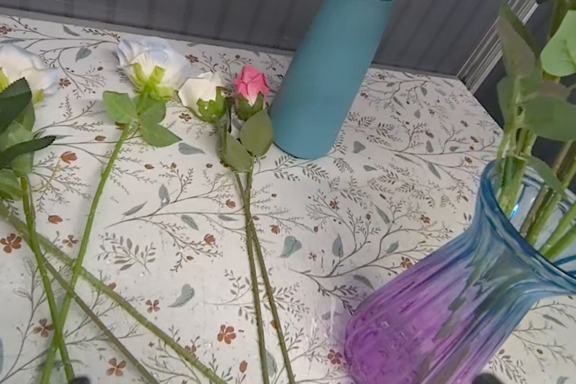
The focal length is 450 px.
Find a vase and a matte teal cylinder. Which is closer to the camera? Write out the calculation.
Vase: at (428, 329), depth ≈ 33.9 cm
Matte teal cylinder: at (335, 54), depth ≈ 50.4 cm
Compare the depths: 33.9 < 50.4
Closer: vase
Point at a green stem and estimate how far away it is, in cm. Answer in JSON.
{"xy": [561, 239], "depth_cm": 30.2}
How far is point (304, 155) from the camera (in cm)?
58.8
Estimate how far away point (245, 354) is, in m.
0.389
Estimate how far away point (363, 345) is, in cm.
38.8
